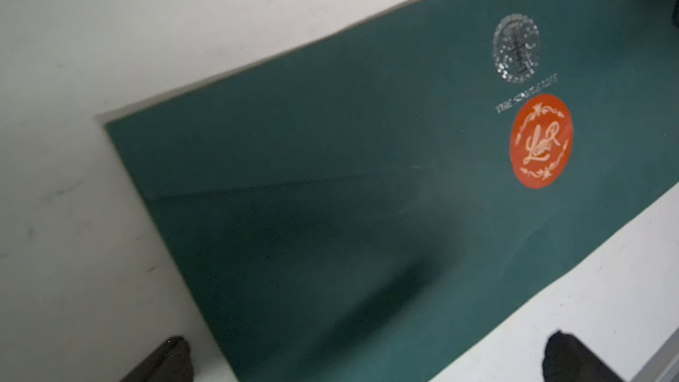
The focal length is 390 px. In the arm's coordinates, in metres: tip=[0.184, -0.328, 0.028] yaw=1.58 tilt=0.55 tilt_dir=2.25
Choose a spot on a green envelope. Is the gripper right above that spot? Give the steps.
Green envelope: pixel (426, 183)
Where the gripper would land: (347, 312)
Gap right in the picture ≈ 0.025 m
Gap up in the picture ≈ 0.033 m
Picture right, in the arm's axes = (cos(yaw), sin(yaw)) = (cos(1.58), sin(1.58)) = (-0.009, 1.000)
Picture up, in the arm's axes = (-sin(yaw), cos(yaw)) = (-1.000, -0.009)
Move = gap right × picture right + gap up × picture up = 0.025 × (-0.009, 1.000) + 0.033 × (-1.000, -0.009) = (-0.033, 0.025) m
New position = tip + move = (0.184, -0.328) + (-0.033, 0.025) = (0.151, -0.303) m
Length of the move = √((-0.033)² + 0.025²) = 0.041 m
Lined up (within 0.02 m)? 0.041 ≥ 0.02, so no
